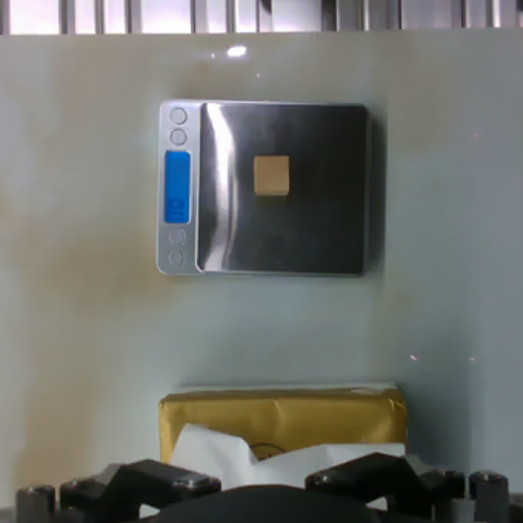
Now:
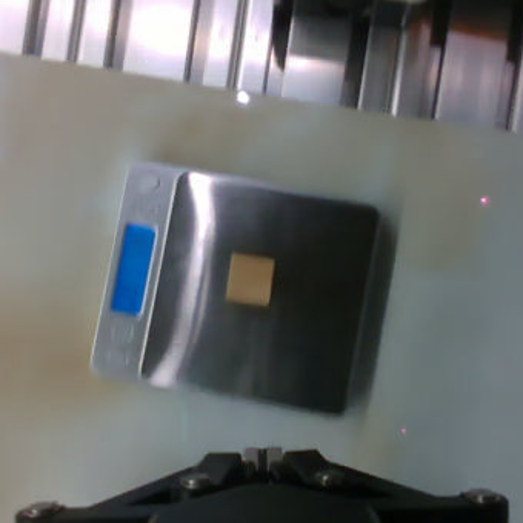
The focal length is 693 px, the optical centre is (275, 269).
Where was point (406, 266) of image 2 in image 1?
[397, 150]
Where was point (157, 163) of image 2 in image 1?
[181, 100]
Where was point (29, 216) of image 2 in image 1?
[87, 161]
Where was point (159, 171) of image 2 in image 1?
[184, 106]
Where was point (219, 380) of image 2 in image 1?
[260, 263]
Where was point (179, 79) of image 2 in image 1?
[186, 31]
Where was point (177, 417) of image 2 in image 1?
[232, 302]
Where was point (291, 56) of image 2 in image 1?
[275, 2]
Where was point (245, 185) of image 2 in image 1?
[255, 103]
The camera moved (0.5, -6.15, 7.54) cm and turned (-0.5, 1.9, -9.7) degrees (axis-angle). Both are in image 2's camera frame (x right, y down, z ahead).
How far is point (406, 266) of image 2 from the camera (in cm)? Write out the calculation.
Same point in image 1: (397, 150)
Lens distortion: small
Corrected for the turn = (397, 150) rotated by (0.5, -1.9, 9.7) degrees = (392, 165)
Disparity in y = 165 − 266 = -101 px
Pixels from centre = 165 − 269 = -104 px
Depth = (focal length × move down − pixels from centre × move ahead) ÷ disparity = (693 × (-6.15) − (-104) × 7.54) ÷ (-101) = (-4261.95 − (-784.16)) ÷ (-101) = -3477.79 ÷ (-101) = 34.4 cm
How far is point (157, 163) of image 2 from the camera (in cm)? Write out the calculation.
Same point in image 1: (181, 100)
Lens distortion: small
Corrected for the turn = (181, 100) rotated by (0.5, -1.9, 9.7) degrees = (188, 77)
Disparity in y = 77 − 163 = -86 px
Pixels from centre = 77 − 269 = -192 px
Depth = (focal length × move down − pixels from centre × move ahead) ÷ disparity = (693 × (-6.15) − (-192) × 7.54) ÷ (-86) = (-4261.95 − (-1447.68)) ÷ (-86) = -2814.27 ÷ (-86) = 32.7 cm
